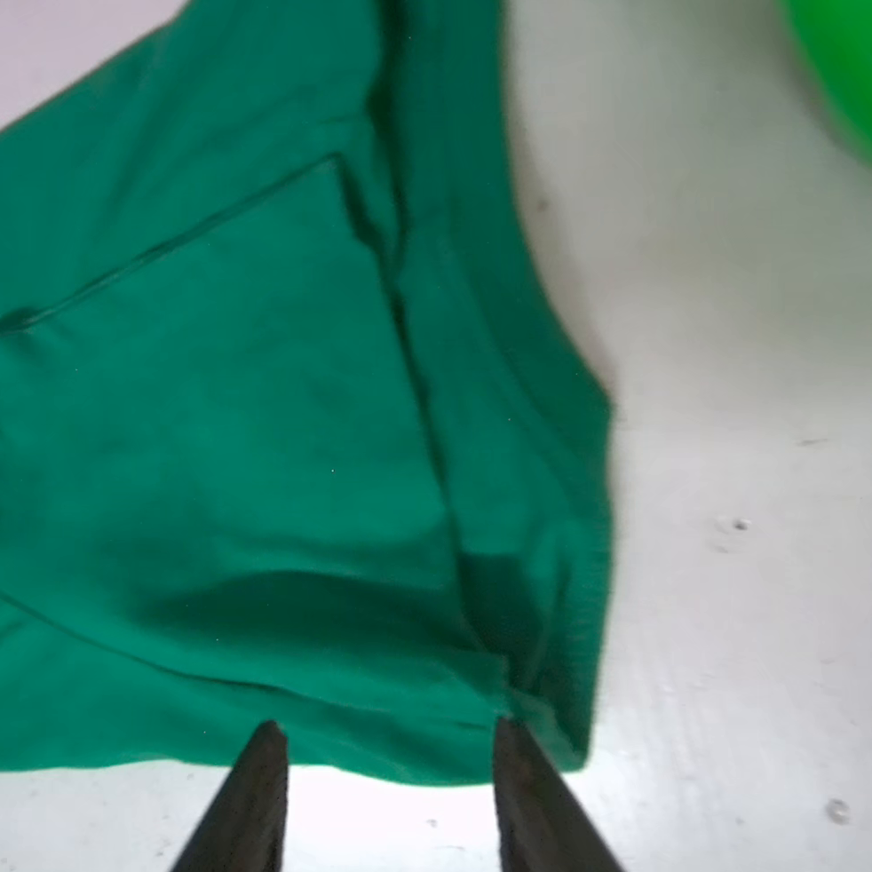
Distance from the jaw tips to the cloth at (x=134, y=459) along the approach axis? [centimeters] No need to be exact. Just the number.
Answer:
12
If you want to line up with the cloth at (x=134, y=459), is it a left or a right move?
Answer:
left
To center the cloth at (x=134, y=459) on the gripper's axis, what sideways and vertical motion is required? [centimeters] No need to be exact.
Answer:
left by 9, then down by 2
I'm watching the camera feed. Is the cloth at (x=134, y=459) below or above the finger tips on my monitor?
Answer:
above
